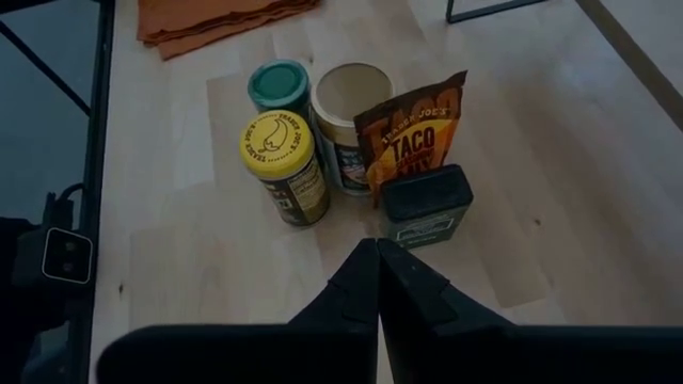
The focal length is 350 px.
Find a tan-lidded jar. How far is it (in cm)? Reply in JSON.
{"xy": [354, 86], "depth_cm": 24.0}
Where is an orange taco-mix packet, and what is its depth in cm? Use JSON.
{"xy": [407, 128], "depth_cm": 23.9}
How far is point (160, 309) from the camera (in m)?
0.30
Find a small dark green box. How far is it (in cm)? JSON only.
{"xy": [428, 197], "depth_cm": 23.1}
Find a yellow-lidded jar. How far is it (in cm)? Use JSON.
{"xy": [275, 140], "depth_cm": 22.7}
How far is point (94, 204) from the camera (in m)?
0.35
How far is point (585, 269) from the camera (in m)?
0.28
